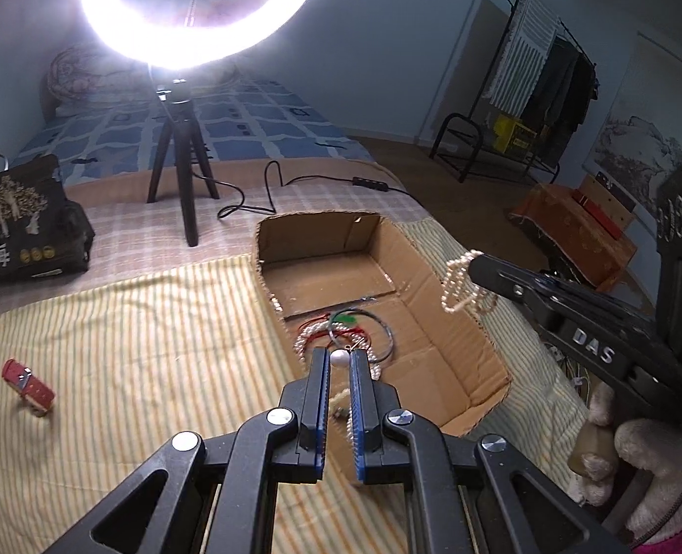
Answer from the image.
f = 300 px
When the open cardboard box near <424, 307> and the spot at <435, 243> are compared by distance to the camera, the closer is the open cardboard box near <424, 307>.
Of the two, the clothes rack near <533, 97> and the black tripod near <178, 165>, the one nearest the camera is the black tripod.
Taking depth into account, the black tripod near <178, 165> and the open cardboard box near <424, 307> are 13 inches apart.
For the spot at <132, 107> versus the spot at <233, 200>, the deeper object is the spot at <132, 107>.
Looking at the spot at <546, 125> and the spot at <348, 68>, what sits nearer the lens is the spot at <348, 68>.
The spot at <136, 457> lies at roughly 7 inches from the camera.
